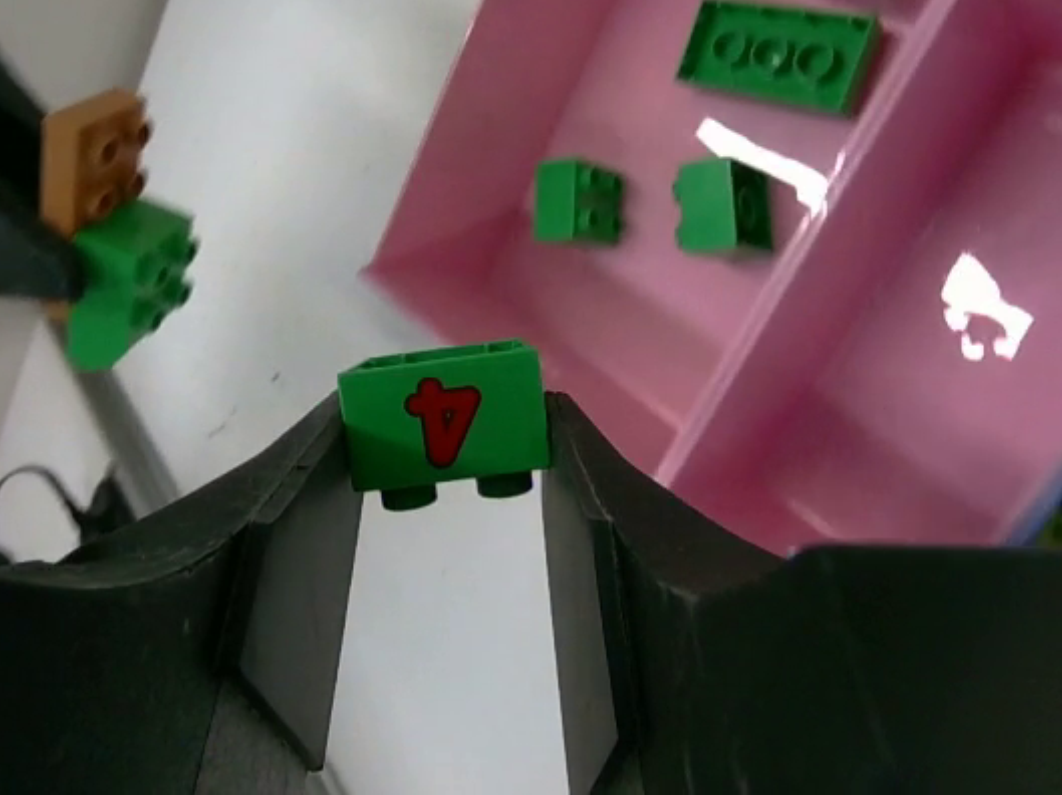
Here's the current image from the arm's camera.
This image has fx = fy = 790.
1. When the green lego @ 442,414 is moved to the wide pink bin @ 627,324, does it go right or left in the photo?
Right.
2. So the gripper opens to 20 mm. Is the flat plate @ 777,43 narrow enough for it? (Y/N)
N.
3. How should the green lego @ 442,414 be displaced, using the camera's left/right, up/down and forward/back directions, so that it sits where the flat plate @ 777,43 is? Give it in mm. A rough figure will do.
108 mm right, 108 mm up, 149 mm forward.
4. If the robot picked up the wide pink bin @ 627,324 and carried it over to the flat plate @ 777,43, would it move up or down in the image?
Up.
